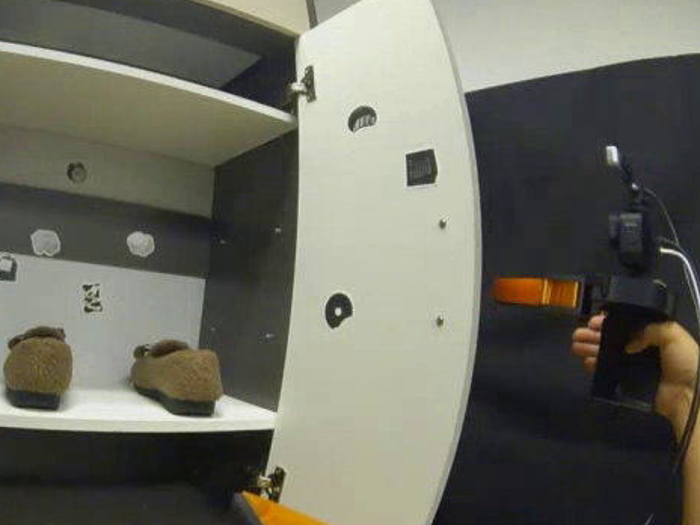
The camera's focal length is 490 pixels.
which is nearer, the surface at (41, 291) or the surface at (417, 30)
Use a full sentence.
Answer:
Comparing the surface at (41, 291) with the surface at (417, 30), the nearer to the camera is the surface at (417, 30).
Order the surface at (15, 211) and the surface at (447, 400) by distance to the camera: which is closest? Use a full sentence.
Answer:
For the surface at (15, 211) versus the surface at (447, 400), closer to the camera is the surface at (447, 400).
Distance of the surface at (331, 441) from camera < 7.7 in?
Answer:
No.
Out of the surface at (138, 341) and the surface at (465, 208), which is closer in? Use a full sentence.
Answer:
Of the surface at (138, 341) and the surface at (465, 208), the lower depth value goes to the surface at (465, 208).
How much distance lies between the surface at (41, 291) and the surface at (465, 208), point to point? Use a full sentence.
Answer:
The distance separating the surface at (41, 291) and the surface at (465, 208) is roughly 23.0 in.
Please estimate how far the surface at (15, 211) lies from the surface at (138, 341). Use a full sentence.
Answer:
The 3D distance between the surface at (15, 211) and the surface at (138, 341) comes to 12.1 in.
